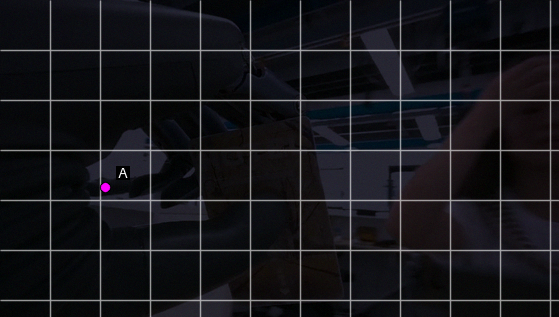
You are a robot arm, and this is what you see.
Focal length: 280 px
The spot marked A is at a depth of 31.7 in.
